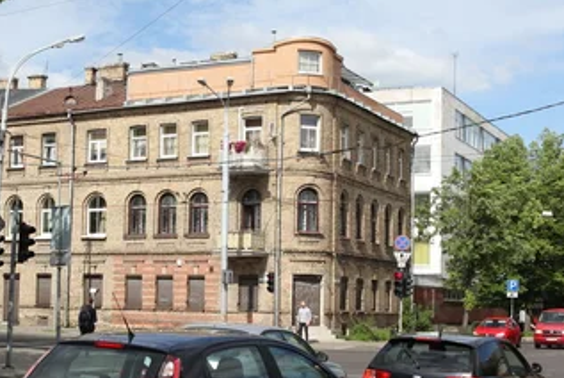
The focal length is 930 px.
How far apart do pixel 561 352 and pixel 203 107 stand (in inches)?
796

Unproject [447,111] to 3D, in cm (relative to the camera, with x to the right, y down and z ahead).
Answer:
(1285, -600, 7428)

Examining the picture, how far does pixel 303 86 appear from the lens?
1751 inches

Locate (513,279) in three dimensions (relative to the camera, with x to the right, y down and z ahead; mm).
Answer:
(13410, 5256, 55055)

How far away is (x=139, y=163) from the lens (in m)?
47.5

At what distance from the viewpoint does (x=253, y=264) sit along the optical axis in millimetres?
44513

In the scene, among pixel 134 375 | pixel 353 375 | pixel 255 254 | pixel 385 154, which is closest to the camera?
pixel 134 375

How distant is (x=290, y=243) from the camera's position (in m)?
44.1

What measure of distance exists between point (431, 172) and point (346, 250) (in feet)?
91.7

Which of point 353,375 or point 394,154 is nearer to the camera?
point 353,375

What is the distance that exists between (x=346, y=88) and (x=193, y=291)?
1286 centimetres

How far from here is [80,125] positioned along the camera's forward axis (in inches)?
1940

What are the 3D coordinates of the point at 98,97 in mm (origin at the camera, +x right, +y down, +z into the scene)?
(-9914, -4961, 50102)

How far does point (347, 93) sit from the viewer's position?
47.6 m

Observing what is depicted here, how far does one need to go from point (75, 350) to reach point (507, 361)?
7010 mm

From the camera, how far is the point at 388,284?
171 feet

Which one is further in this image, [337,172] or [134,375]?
[337,172]

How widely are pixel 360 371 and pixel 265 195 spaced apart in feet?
69.6

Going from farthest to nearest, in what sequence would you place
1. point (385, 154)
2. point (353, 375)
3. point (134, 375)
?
point (385, 154), point (353, 375), point (134, 375)

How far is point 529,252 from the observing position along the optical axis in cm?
5629

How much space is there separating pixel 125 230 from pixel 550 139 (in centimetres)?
3223

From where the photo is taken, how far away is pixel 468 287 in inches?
2287

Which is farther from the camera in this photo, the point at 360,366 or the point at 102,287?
the point at 102,287
